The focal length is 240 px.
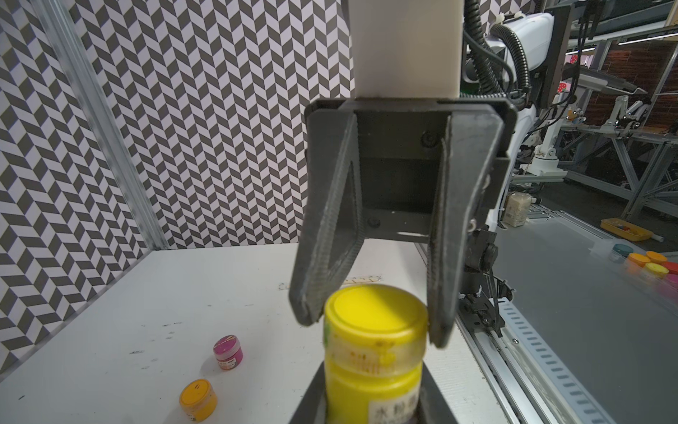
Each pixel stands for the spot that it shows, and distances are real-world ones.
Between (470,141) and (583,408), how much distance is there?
16.89 inches

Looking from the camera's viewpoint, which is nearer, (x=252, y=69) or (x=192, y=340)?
(x=192, y=340)

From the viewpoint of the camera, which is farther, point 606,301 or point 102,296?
point 102,296

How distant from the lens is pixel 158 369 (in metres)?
0.386

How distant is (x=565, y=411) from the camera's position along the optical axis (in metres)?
0.270

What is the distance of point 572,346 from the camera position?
0.350 m

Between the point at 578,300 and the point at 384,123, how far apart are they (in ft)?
1.964

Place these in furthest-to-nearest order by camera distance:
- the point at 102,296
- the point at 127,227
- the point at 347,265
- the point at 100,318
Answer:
the point at 127,227, the point at 102,296, the point at 100,318, the point at 347,265

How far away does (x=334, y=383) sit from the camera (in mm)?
69

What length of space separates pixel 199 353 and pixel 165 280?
0.868 ft

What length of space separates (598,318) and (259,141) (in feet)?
2.643

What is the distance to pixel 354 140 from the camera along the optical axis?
109mm

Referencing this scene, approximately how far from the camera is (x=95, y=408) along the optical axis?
13.57 inches

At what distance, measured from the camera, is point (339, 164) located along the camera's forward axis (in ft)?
0.296

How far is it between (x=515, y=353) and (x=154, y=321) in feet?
2.110

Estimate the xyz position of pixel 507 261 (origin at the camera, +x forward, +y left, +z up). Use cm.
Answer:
(55.5, -41.7, -11.4)

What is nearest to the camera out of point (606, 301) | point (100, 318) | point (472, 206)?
point (472, 206)

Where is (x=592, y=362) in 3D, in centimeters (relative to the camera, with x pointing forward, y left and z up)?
(32.4, -39.5, -21.8)

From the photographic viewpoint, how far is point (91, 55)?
57.8 cm

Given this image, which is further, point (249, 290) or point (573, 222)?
point (573, 222)

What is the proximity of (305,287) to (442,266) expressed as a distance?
4.0 centimetres

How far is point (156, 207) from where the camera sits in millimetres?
704

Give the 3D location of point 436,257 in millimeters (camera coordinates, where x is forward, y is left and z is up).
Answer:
(67, -28, -13)
